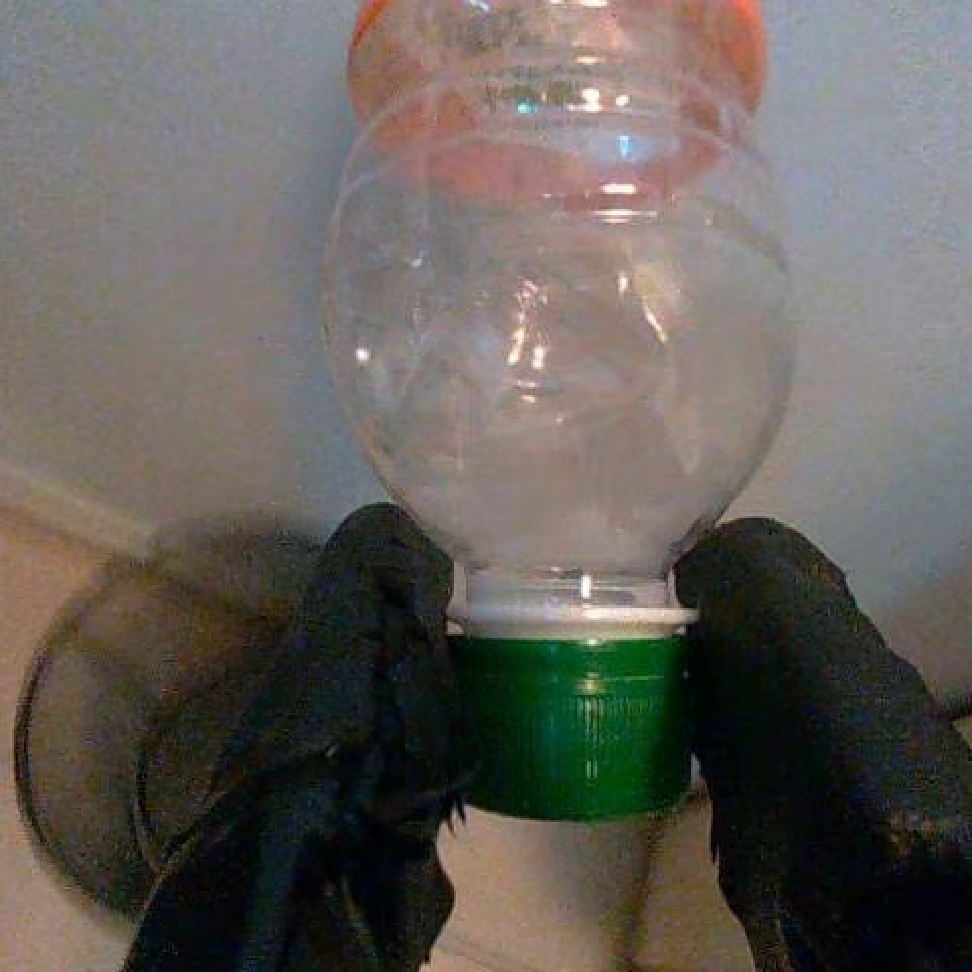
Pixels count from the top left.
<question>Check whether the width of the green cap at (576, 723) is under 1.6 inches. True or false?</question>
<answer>True</answer>
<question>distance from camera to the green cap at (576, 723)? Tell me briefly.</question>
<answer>The camera is separated from the green cap at (576, 723) by 3 inches.</answer>
